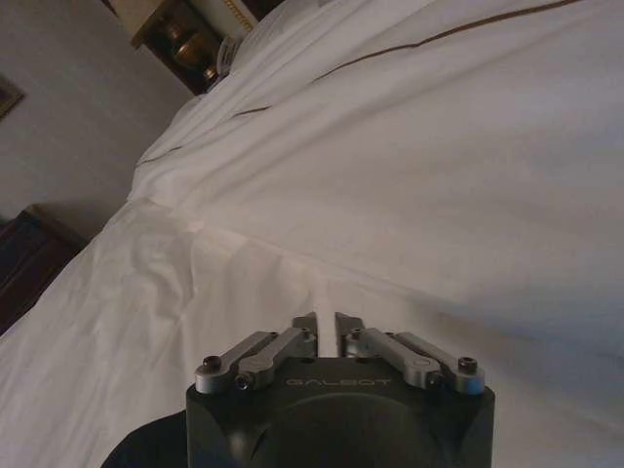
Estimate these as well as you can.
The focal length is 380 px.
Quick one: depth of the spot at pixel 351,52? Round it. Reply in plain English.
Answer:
Depth: 36 cm.
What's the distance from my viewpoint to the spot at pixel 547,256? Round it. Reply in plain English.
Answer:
That's 16 cm.
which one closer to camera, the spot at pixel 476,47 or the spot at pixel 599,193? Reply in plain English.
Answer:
That would be the spot at pixel 599,193.
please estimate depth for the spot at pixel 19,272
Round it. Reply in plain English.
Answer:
About 250 cm from the camera.
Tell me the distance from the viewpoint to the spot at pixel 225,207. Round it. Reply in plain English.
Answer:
It's 44 cm away.
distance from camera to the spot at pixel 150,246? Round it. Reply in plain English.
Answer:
Its depth is about 77 cm.
